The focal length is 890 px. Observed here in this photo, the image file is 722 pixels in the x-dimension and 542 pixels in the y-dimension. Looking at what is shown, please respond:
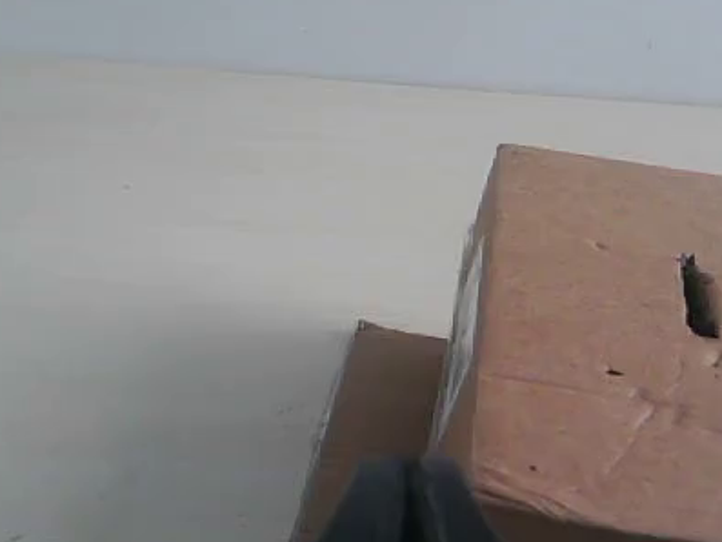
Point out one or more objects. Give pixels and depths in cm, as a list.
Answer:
- box [682, 397]: 24.2 cm

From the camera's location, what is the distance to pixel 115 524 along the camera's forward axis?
1.074ft

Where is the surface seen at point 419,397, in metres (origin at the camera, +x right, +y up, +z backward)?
(0.025, -0.055, -0.386)

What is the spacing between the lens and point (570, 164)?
348mm

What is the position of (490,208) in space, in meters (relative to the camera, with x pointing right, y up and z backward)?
(0.048, 0.023, -0.332)

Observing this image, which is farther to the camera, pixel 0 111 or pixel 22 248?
pixel 0 111

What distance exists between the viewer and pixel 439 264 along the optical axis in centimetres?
47.6

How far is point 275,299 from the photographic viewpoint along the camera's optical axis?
443 mm

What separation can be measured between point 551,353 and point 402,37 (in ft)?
1.427

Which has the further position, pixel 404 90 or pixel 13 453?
pixel 404 90

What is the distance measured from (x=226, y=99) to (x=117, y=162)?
0.111 metres

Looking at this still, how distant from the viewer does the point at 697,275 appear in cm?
29.1

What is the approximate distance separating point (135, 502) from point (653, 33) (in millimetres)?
496

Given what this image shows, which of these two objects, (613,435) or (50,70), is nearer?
(613,435)

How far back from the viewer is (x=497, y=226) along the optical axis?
30.9 cm

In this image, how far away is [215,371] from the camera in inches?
15.60

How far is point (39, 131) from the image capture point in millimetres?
564

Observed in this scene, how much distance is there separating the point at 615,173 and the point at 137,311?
0.227m
